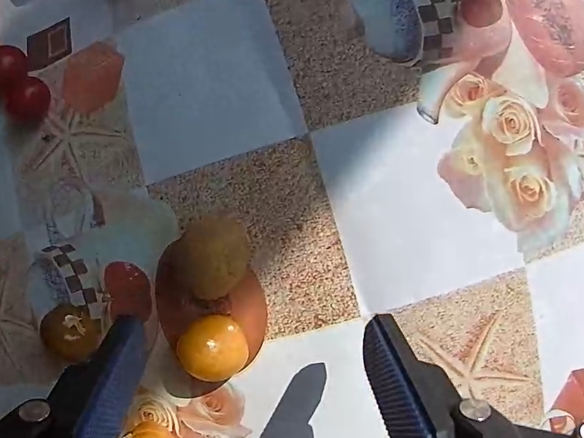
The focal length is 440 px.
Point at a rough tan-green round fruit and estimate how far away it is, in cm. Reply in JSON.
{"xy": [211, 258], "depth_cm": 13.5}
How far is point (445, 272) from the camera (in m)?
0.140
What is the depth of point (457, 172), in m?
0.139
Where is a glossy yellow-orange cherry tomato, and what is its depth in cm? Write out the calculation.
Position in the image: (211, 346)
Opposite edges: (183, 369), (242, 328)
Size in the image = √((242 − 183)² + (369 − 328)²) = 72 px
Physical size ≈ 2.4 cm
Depth = focal length × physical size / size in the image = 440 × 2.4 / 72 = 14.7 cm
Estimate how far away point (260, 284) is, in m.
0.153
